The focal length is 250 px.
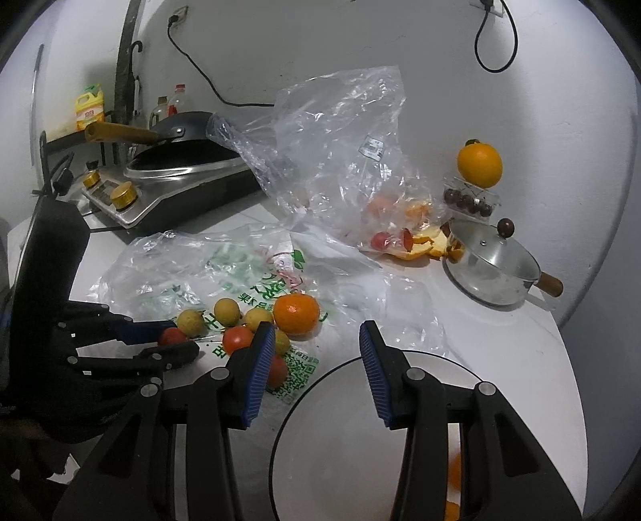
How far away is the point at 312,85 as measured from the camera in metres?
0.242

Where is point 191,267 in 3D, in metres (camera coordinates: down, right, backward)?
(0.006, -0.145, -0.260)

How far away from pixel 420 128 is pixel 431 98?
0.083 metres

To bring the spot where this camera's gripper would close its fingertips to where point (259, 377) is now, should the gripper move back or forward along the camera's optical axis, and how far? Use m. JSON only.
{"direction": "back", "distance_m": 0.048}

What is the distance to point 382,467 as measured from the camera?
119mm

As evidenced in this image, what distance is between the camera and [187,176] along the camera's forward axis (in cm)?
32.7

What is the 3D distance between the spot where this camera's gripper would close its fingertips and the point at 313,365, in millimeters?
83

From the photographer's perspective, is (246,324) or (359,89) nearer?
(246,324)

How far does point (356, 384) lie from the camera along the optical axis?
0.158 meters

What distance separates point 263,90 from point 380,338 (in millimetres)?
702

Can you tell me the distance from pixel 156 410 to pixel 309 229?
0.764 ft

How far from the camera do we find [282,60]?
1.611 feet

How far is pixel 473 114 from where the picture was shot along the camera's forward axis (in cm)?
40.3

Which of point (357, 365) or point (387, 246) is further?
point (387, 246)

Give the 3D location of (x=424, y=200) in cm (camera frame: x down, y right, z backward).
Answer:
(-10.8, 18.9, -39.6)

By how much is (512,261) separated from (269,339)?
0.383 m

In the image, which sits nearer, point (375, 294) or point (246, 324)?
point (246, 324)

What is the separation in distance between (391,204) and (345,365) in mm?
238

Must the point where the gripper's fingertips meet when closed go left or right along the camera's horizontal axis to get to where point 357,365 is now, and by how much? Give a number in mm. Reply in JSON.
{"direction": "right", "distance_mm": 27}

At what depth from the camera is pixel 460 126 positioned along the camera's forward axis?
431 millimetres

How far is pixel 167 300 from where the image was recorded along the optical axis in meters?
0.223

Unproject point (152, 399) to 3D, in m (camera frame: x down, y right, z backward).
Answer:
(0.043, -0.052, -0.056)

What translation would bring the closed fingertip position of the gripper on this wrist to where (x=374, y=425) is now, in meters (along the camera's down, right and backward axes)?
(0.081, 0.040, -0.016)

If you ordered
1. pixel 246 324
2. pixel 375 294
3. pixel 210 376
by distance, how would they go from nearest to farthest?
pixel 210 376 → pixel 246 324 → pixel 375 294

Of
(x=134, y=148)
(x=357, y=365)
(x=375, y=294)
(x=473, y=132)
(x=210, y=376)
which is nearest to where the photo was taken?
(x=210, y=376)

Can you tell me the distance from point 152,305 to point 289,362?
0.153 m

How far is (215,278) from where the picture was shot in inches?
10.33
